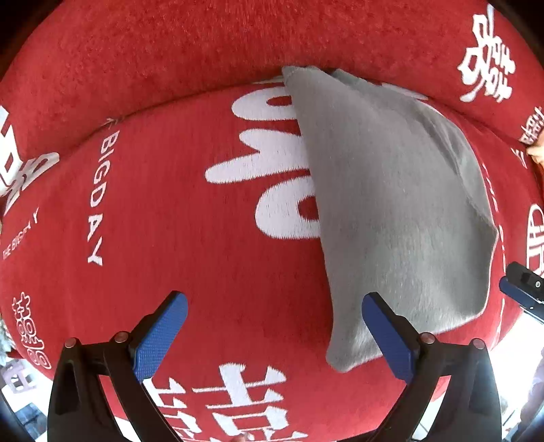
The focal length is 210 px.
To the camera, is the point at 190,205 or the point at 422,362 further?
the point at 190,205

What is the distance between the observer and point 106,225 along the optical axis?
19.1 cm

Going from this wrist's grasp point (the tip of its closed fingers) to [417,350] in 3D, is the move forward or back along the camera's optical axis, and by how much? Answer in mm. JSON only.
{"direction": "back", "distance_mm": 74}

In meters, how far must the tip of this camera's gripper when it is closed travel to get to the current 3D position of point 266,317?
0.060

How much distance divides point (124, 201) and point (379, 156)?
0.260 meters

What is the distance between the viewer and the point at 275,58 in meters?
0.172

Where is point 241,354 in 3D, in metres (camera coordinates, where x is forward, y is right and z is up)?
(0.169, -0.030, -0.114)

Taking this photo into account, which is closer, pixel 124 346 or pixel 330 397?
pixel 124 346

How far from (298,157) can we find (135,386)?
0.211 meters

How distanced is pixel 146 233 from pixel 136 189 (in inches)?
2.22

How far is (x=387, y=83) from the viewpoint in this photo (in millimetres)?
228

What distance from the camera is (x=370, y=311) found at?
3.81 inches

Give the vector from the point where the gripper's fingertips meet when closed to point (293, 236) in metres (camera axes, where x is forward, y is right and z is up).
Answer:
(0.055, 0.018, 0.030)

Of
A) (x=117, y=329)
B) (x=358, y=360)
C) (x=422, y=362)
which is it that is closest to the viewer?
(x=422, y=362)

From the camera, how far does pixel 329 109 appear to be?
0.159 metres

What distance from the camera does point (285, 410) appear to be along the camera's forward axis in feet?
0.530

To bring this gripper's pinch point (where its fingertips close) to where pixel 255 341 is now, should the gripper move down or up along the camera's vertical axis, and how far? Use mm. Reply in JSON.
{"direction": "down", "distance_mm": 65}

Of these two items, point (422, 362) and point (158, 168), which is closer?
point (422, 362)

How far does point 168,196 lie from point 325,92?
0.610ft

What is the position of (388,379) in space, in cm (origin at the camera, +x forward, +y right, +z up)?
(15.8, 12.3, -15.9)

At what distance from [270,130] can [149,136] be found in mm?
154

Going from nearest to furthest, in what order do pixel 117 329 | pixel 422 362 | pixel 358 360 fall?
1. pixel 422 362
2. pixel 358 360
3. pixel 117 329

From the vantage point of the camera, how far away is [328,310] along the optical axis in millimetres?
175

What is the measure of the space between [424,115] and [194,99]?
283 mm

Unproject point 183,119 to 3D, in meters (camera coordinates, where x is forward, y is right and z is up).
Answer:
(0.216, -0.111, 0.138)

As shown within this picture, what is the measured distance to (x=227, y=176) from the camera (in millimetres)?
197

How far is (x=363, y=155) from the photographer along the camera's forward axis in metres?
0.145
